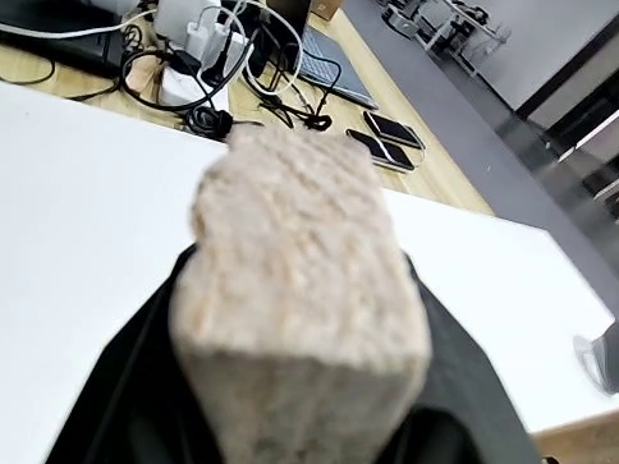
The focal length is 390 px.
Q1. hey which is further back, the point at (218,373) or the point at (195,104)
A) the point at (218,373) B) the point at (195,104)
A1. B) the point at (195,104)

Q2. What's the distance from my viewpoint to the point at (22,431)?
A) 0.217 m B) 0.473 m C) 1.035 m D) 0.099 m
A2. A) 0.217 m

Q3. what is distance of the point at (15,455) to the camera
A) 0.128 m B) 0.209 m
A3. B) 0.209 m

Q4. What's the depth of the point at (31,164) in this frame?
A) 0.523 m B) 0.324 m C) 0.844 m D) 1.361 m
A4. B) 0.324 m

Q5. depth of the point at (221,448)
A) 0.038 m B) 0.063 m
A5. B) 0.063 m

